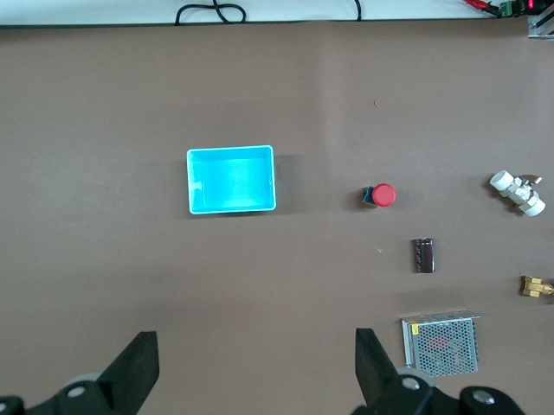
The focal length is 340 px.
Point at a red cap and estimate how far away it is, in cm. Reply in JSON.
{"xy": [383, 194], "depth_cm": 55.2}
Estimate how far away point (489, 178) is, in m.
0.628
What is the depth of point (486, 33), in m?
0.628
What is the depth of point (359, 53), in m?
0.628
